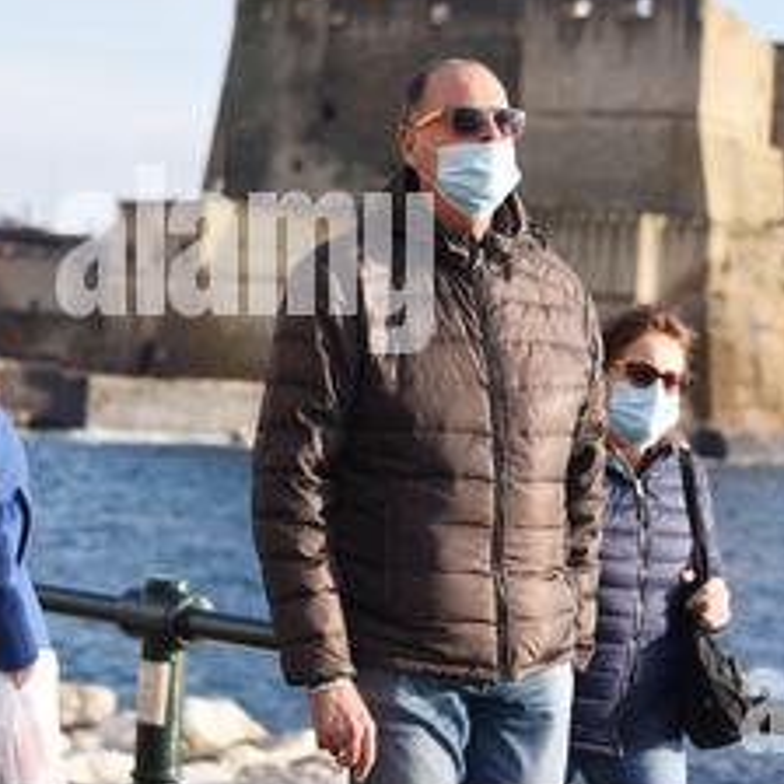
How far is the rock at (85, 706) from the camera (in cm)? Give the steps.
Edges: (60, 705), (118, 705)
Physical span ≈ 32.5 cm
Span in the image = 118 - 60 = 58 px
Focal length ≈ 2450 px
Depth = focal length × physical span / span in the image = 2450 × 32.5 / 58 = 1372.8 cm
